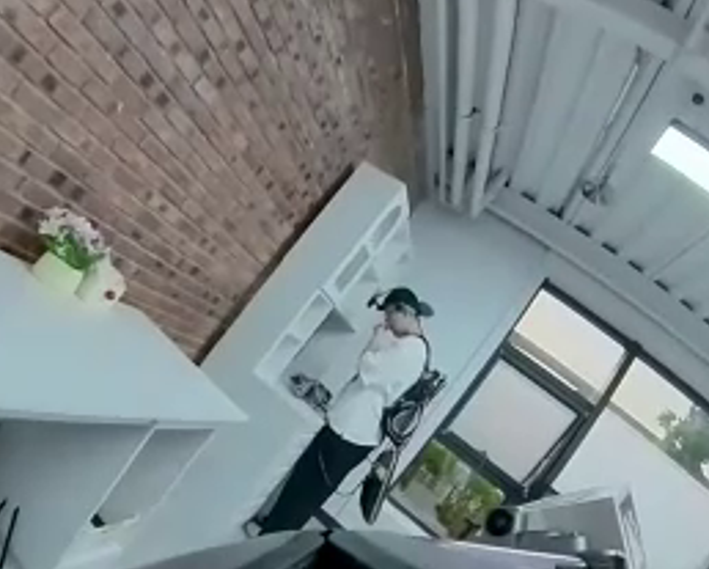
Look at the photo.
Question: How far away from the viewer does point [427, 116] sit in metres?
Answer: 2.4 m

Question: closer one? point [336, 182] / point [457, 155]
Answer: point [336, 182]

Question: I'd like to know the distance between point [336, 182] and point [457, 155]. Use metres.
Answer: 0.9 m

